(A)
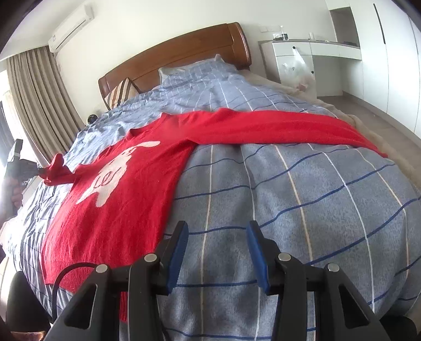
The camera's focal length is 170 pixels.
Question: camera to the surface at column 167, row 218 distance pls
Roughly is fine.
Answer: Estimated at 18cm.

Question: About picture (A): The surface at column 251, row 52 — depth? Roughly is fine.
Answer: 157cm from the camera.

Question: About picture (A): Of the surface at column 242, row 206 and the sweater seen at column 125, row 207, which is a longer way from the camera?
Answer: The sweater seen at column 125, row 207 is the more distant one.

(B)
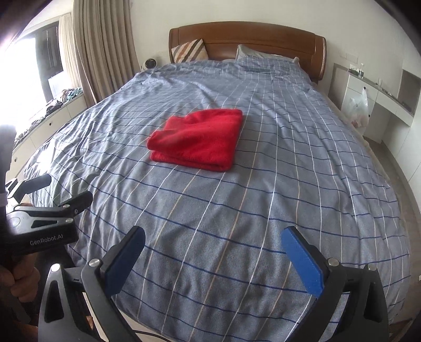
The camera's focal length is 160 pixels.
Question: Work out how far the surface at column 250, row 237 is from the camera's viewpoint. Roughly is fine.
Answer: About 22cm.

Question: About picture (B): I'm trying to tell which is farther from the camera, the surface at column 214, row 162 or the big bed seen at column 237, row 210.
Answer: The farther one is the surface at column 214, row 162.

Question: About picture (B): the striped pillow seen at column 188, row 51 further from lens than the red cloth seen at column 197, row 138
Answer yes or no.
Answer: Yes.

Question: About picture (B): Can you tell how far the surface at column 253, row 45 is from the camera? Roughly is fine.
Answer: Depth: 121cm.

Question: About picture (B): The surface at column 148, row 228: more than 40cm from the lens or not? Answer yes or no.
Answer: No.

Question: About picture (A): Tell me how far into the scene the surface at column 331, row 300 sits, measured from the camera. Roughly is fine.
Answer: Roughly 4cm.

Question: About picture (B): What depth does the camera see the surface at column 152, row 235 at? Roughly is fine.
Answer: That's 23cm.

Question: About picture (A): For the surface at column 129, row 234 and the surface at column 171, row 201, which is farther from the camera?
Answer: My answer is the surface at column 171, row 201.

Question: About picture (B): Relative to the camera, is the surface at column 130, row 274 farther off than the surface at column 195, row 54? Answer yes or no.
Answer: No.

